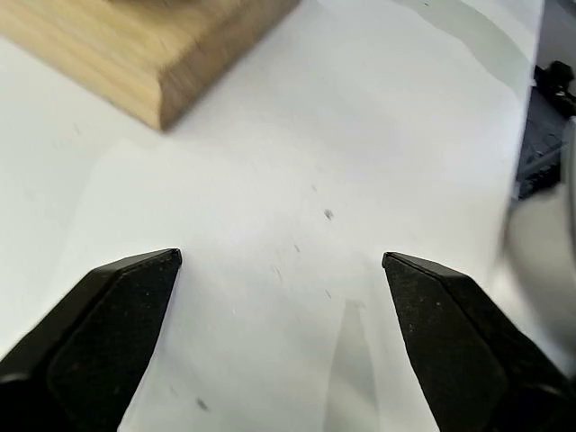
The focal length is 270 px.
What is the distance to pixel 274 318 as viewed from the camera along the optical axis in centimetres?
10.4

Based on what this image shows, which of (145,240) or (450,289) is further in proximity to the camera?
(145,240)

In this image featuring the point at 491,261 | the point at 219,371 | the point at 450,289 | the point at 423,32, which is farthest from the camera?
the point at 423,32

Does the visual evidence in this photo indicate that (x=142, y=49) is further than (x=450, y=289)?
Yes

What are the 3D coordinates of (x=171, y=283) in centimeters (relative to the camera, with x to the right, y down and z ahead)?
(-3.9, 1.6, 9.2)

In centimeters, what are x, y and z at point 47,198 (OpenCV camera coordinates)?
(-8.7, -1.4, 9.9)

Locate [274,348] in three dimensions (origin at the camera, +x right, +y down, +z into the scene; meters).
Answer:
(-0.005, 0.041, 0.100)

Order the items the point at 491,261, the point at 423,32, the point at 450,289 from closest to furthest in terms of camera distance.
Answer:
the point at 450,289 → the point at 491,261 → the point at 423,32

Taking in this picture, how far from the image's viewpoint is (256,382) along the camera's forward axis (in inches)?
3.71

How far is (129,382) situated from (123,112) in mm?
107

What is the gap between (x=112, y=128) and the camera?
0.12m

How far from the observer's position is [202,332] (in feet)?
0.31

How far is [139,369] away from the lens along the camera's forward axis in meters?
0.08

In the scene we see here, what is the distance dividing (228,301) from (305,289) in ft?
0.10

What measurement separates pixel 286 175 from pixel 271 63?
0.252 feet

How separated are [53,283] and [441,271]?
120mm

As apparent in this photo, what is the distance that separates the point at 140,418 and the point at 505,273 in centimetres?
18.6

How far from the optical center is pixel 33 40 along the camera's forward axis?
0.360 ft

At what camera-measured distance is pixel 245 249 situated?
0.11 m

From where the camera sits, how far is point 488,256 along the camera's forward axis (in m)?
0.15

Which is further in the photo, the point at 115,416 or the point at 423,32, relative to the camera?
the point at 423,32

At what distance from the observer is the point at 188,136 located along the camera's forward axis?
0.12 m

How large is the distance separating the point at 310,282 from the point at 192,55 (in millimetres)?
105
